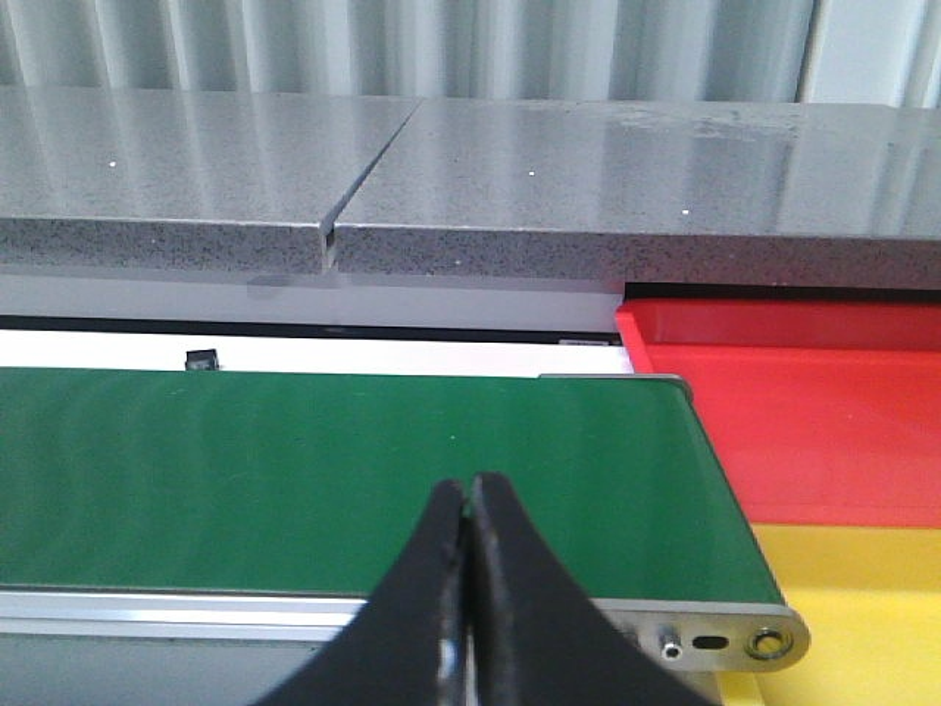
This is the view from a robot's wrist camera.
Please report the distance between the fingertips and the belt near 338,471. Use mm. Roughly is fine. Spell it out. -> two hundred one millimetres
Forward gap along the tool axis between gripper tips and the red tray near 793,403, in mm? Roughly is fine. Spell it out. -> three hundred forty-two millimetres
L/R offset to the red tray near 793,403 from the tips, in mm? Roughly is fine. Spell it out. -> right by two hundred twelve millimetres
So is the yellow tray near 868,596 left of the fingers, or right of them? -> right
How far ahead along the tool axis is the yellow tray near 868,596 from the TCP, in mm? Roughly is fine. Spell it out. -> one hundred seventy-three millimetres
Give the up/down error between the gripper's forward axis and the yellow tray near 868,596, measured in the wrist camera view. Use mm. Roughly is fine. Spell it out. -> down by one hundred fifty-six millimetres
